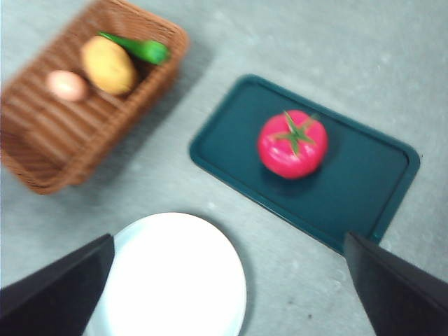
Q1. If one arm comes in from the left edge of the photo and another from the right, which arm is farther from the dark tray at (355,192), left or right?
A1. Left.

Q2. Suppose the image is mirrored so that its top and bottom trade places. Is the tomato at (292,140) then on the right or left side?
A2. Right.

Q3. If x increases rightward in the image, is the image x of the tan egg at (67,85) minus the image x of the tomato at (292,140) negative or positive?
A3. Negative.

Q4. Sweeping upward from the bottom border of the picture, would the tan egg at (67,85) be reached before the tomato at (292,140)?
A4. No.

